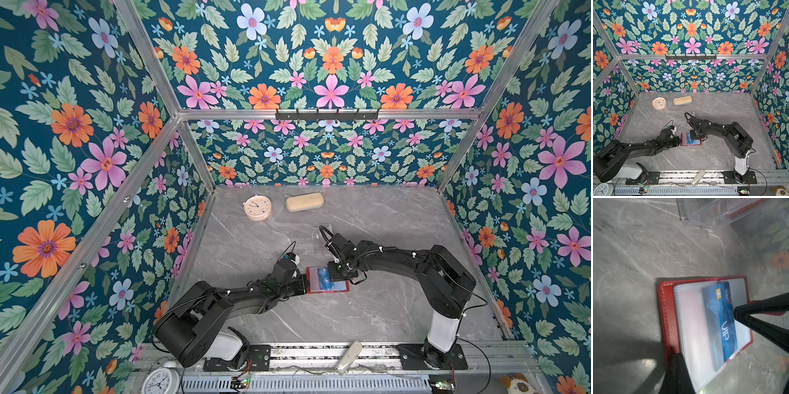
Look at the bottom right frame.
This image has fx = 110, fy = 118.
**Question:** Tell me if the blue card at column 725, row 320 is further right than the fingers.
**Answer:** yep

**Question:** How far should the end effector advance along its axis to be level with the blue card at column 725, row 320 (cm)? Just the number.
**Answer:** 4.5

